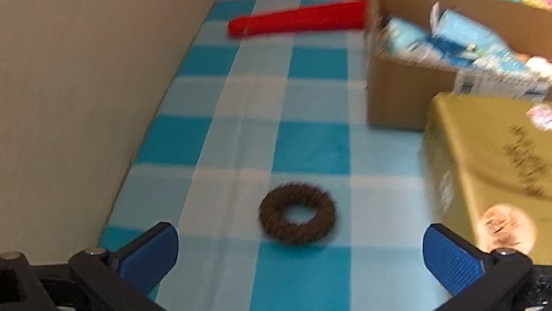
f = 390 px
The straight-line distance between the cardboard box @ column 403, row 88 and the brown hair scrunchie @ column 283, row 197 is 11.2 centimetres.
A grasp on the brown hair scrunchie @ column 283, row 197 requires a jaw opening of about 4.7 centimetres.
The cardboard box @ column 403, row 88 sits 26.7 centimetres from the camera.
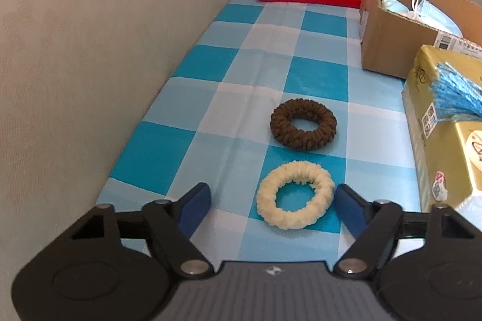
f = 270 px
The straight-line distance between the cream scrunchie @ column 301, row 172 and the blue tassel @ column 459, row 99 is 10.7 centimetres.
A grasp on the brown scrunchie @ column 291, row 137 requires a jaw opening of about 4.6 centimetres.
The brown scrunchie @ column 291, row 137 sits 17.9 centimetres from the camera.
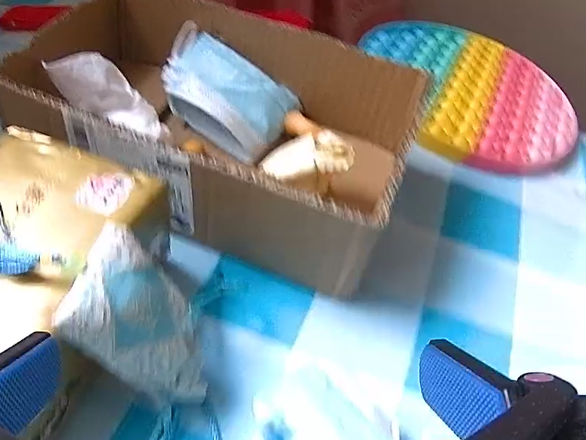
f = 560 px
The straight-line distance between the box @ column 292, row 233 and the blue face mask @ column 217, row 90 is 12.3 centimetres.
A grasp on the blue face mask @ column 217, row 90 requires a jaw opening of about 5.7 centimetres.
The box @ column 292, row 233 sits 26.0 centimetres from the camera.
